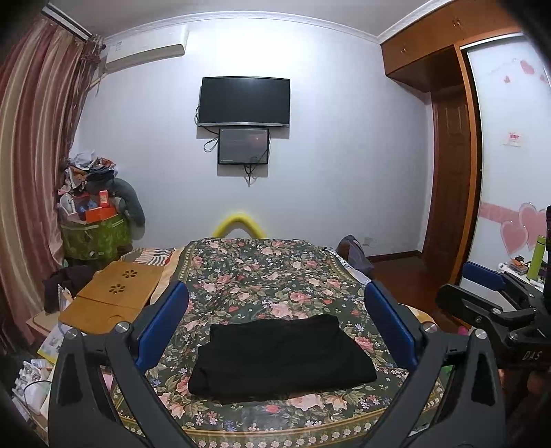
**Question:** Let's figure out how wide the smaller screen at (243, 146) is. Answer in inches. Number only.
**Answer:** 16.0

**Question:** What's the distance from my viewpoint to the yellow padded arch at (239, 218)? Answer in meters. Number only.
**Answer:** 1.751

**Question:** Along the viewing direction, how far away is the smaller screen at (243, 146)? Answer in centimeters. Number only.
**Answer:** 155.9

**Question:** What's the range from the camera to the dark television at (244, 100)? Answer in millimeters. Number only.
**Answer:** 1474

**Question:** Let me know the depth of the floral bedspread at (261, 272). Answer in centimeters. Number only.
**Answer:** 86.1

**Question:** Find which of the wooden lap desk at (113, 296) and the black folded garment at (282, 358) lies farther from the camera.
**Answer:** wooden lap desk

